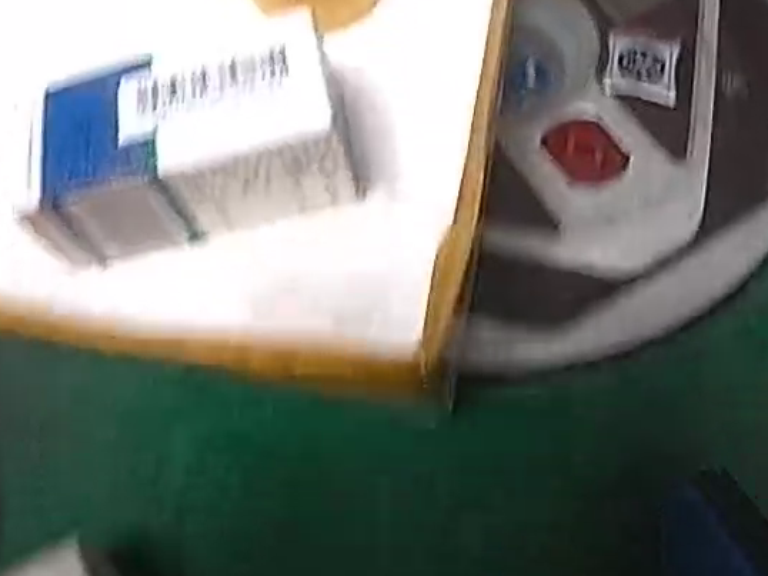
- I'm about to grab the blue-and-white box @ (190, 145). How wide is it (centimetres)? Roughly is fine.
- approx. 4 centimetres
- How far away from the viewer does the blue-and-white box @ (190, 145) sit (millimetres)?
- approx. 186 millimetres
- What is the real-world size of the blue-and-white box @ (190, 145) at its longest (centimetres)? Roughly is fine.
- approx. 7 centimetres
